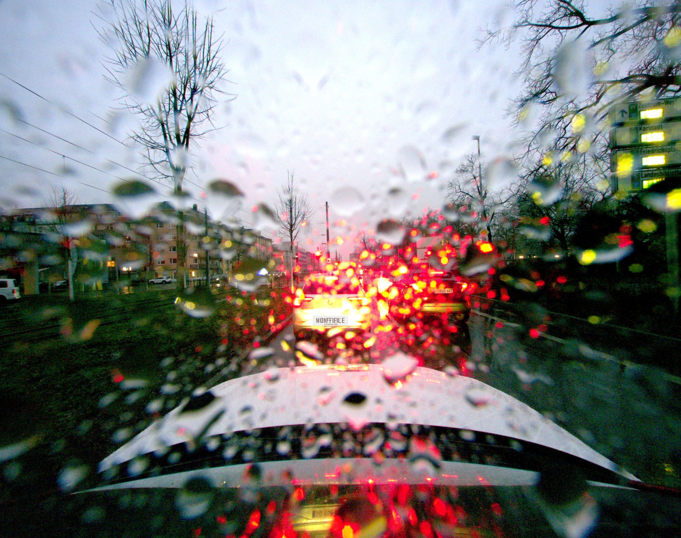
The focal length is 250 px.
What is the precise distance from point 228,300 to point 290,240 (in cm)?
456

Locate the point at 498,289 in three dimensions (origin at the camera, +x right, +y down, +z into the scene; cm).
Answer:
(715, 100, 1188)

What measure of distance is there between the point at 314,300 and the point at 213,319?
13.9 ft

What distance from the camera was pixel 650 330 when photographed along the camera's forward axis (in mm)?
5663

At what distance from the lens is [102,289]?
35.1 metres

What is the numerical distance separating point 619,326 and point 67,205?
2464 centimetres

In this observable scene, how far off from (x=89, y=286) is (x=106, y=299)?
2508 centimetres

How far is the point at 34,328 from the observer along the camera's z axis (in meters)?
7.58

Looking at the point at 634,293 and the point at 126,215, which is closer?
the point at 634,293

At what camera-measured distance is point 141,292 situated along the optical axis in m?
22.4

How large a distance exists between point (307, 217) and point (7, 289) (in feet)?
86.7

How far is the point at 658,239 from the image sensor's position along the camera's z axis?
19928 mm

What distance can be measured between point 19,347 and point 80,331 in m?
1.48

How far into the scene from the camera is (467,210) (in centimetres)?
1420

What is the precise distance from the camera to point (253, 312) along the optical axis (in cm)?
854

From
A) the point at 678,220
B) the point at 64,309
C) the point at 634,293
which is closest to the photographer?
the point at 634,293

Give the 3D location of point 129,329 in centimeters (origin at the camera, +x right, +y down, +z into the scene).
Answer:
(-583, 164, 688)

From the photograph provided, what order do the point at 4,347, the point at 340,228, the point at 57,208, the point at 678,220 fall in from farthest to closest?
the point at 340,228 → the point at 678,220 → the point at 57,208 → the point at 4,347

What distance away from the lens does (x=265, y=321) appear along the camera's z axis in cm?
685

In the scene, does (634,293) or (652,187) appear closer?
(652,187)

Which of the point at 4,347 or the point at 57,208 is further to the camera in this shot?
the point at 57,208

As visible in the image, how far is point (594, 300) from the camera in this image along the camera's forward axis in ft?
24.5

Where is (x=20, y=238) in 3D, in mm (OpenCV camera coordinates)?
(-33524, -2953, 26311)
